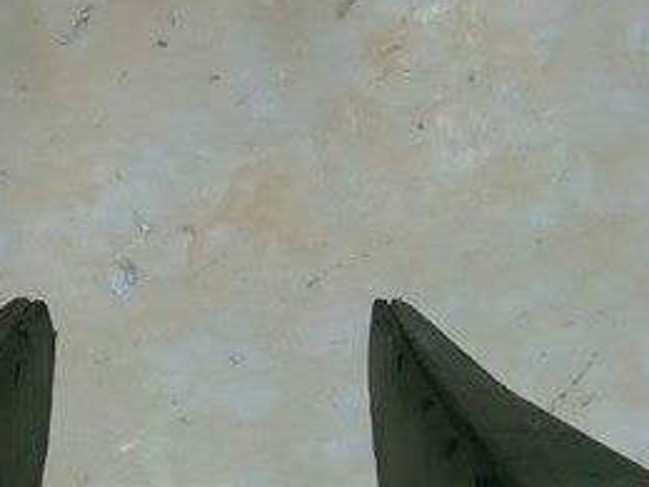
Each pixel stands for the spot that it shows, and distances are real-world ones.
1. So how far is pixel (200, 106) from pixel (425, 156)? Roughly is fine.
approx 6 centimeters
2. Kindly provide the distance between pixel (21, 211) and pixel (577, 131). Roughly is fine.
My estimate is 14 centimeters.
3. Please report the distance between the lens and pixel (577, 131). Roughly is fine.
The camera is 28 centimeters from pixel (577, 131).
